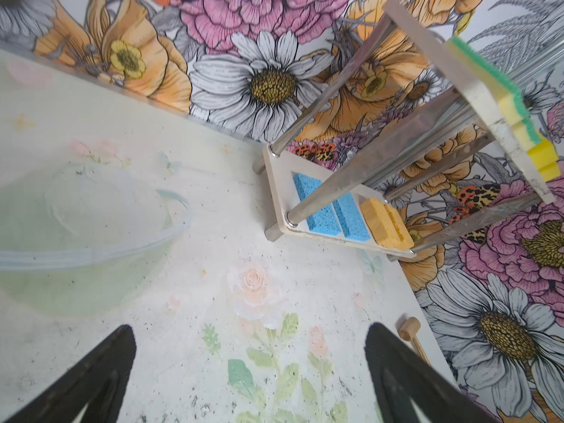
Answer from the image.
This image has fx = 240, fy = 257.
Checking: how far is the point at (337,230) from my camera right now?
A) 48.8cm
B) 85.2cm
A)
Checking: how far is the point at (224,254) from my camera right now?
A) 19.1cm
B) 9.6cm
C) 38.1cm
C)
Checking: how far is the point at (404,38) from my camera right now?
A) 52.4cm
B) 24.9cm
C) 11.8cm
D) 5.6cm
A)
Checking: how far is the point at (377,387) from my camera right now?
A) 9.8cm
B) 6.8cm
A)
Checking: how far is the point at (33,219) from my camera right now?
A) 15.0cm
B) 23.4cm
B)
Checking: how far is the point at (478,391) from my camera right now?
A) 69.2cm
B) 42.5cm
A)
